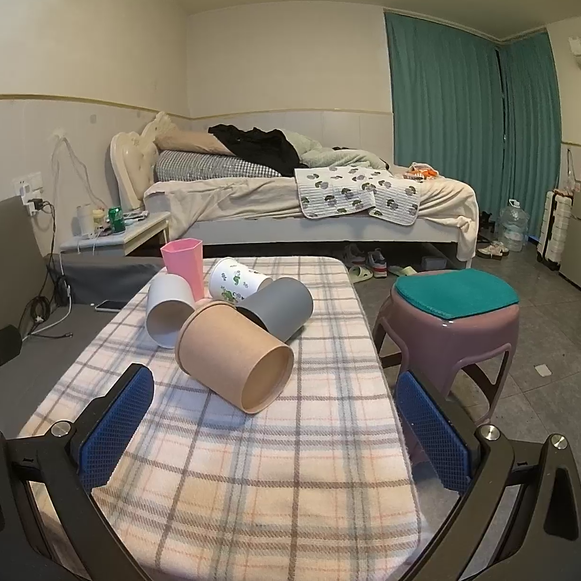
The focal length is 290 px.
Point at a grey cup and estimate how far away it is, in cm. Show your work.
Position in the image: (280, 307)
Opposite edges: (261, 288), (301, 326)
Size in the image = √((301 - 261)² + (326 - 288)²) = 55 px
Physical size ≈ 6.7 cm
Distance from the camera = focal length × physical size / size in the image = 290 × 6.7 / 55 = 35.3 cm
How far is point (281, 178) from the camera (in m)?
1.504
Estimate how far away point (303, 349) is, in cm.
34.7
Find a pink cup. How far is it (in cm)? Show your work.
Position in the image: (182, 256)
Opposite edges: (167, 270), (202, 268)
Size in the image = √((202 - 167)² + (270 - 268)²) = 35 px
Physical size ≈ 5.6 cm
Distance from the camera = focal length × physical size / size in the image = 290 × 5.6 / 35 = 46.4 cm
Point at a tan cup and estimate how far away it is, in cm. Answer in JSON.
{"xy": [233, 357], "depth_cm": 23.8}
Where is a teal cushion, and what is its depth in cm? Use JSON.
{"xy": [452, 295], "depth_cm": 52.5}
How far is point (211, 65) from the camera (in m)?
2.343
